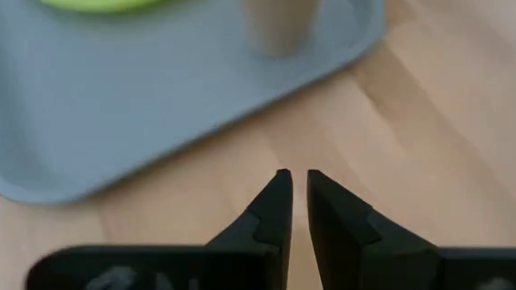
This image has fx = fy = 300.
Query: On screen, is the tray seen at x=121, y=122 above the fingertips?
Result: Yes.
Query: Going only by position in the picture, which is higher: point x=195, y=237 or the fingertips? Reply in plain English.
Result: The fingertips are higher in the picture.
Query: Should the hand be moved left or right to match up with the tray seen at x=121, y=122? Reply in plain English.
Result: From what I can see, left.
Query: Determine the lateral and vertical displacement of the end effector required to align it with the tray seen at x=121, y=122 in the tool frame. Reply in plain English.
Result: Go 134 mm to the left and 20 mm down.
